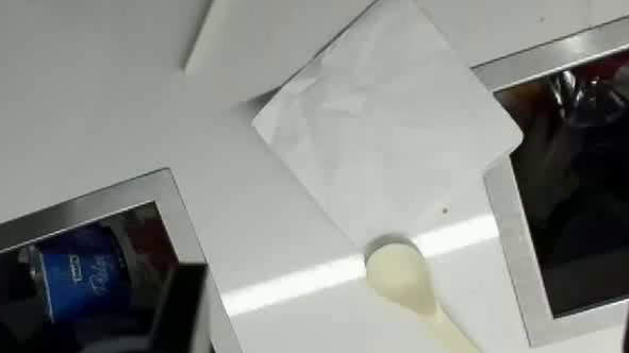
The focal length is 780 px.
Let me know whether pixel [115, 40] is farther from the camera than 210 mm. True or false?
Answer:
True.
What's the camera's distance to pixel [199, 151], in millimetres? Digits only.
Answer:
480
Quick one: depth of pixel [270, 67], in millimetres? Digits only.
Answer:
469
What's the camera depth reading for pixel [239, 220], in millimetres? Digits only.
Answer:
490
does pixel [35, 66] exceed 1000 mm in distance from the camera
True or false?
Answer:
False.
